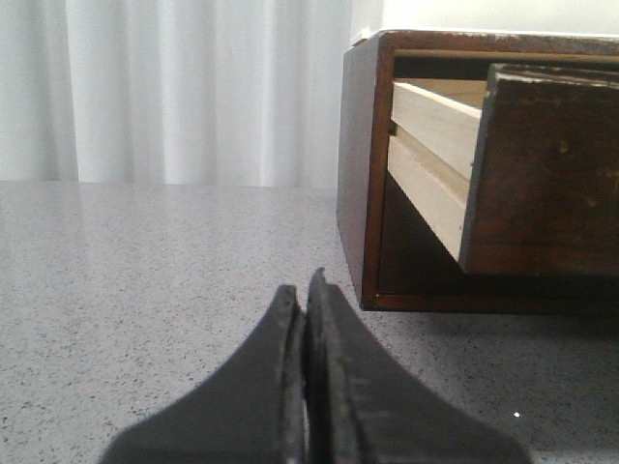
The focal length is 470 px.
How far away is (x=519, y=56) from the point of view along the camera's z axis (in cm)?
32.7

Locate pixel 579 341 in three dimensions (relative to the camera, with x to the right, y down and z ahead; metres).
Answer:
(0.193, 0.094, 0.342)

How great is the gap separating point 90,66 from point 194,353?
0.58 metres

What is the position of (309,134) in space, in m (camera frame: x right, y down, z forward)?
(-0.001, -0.124, 0.776)

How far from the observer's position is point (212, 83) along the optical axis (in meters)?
0.74

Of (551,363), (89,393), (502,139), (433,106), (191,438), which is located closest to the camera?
(191,438)

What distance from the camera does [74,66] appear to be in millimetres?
732

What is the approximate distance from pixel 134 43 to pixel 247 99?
0.18 metres

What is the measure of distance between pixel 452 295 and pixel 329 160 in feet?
1.48

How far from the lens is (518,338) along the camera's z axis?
34.3cm

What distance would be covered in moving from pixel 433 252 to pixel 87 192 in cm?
57.4

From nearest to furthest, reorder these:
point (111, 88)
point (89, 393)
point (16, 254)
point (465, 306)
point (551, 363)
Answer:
point (89, 393)
point (551, 363)
point (465, 306)
point (16, 254)
point (111, 88)

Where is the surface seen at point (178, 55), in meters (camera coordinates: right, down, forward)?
(-0.202, -0.237, 0.730)

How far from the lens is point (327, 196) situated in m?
0.75

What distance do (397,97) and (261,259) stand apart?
228 millimetres

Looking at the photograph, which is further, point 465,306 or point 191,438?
point 465,306

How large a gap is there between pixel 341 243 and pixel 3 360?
13.05 inches

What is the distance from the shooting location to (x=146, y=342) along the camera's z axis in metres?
0.33

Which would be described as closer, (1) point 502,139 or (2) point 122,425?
(1) point 502,139

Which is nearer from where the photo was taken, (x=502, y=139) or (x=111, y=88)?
(x=502, y=139)

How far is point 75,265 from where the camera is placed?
45.2 cm

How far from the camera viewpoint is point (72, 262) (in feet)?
1.51

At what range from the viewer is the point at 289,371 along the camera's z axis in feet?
0.26
